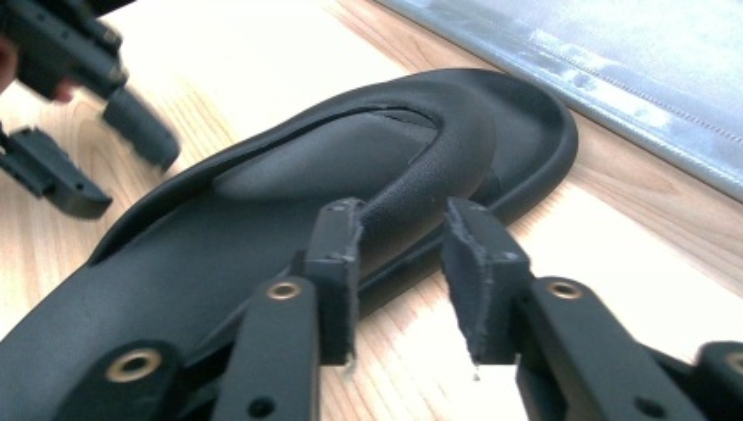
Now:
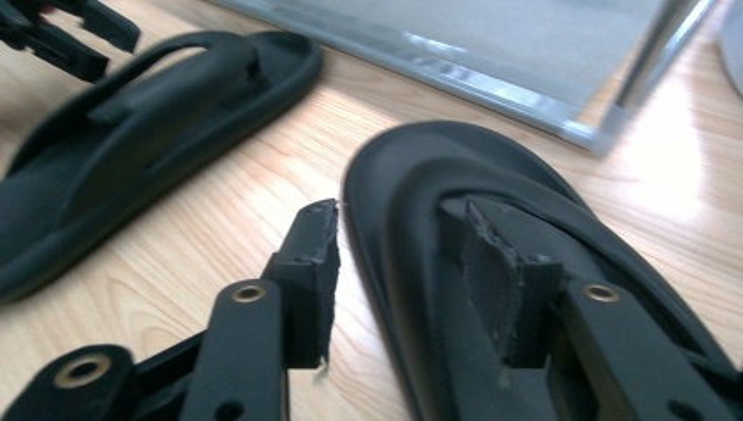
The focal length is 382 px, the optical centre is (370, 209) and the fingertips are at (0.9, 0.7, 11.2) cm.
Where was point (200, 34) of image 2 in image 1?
[411, 87]
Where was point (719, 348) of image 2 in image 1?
out of view
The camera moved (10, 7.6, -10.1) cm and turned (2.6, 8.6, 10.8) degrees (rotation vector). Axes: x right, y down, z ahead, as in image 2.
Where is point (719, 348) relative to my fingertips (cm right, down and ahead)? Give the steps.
Same point in image 1: out of view, so can't triangulate
Depth: about 13.6 cm
Right of the camera = (x - centre x) * depth / focal length = (719 - 370) * 13.6 / 382 = 12.4 cm
Down from the camera = (y - centre y) * depth / focal length = (348 - 209) * 13.6 / 382 = 4.9 cm
Offset = (right, down, depth) - fingertips = (12.4, 4.9, 13.6) - (0.9, 0.7, 11.2) = (11.5, 4.2, 2.4) cm
Between the fingers? no
